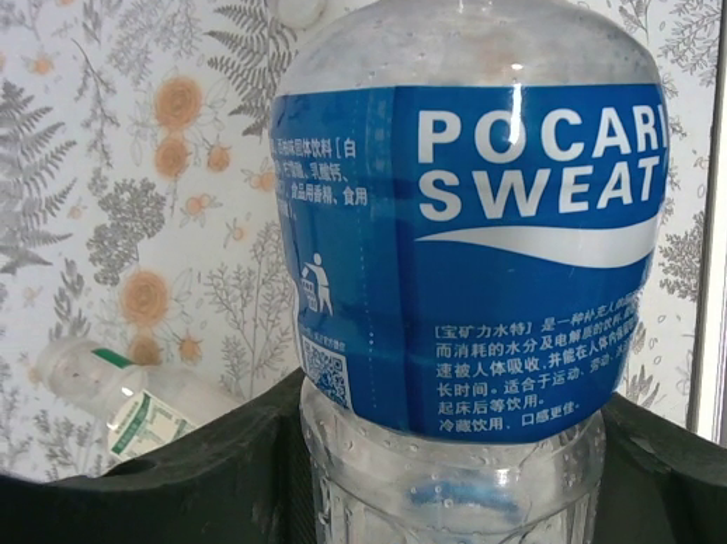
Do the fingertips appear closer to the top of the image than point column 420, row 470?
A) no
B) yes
B)

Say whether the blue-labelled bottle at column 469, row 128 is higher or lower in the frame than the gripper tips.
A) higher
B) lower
A)

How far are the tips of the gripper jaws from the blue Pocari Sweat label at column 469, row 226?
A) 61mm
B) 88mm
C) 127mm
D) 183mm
B)

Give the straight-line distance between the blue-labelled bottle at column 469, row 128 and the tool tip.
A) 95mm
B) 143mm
A)

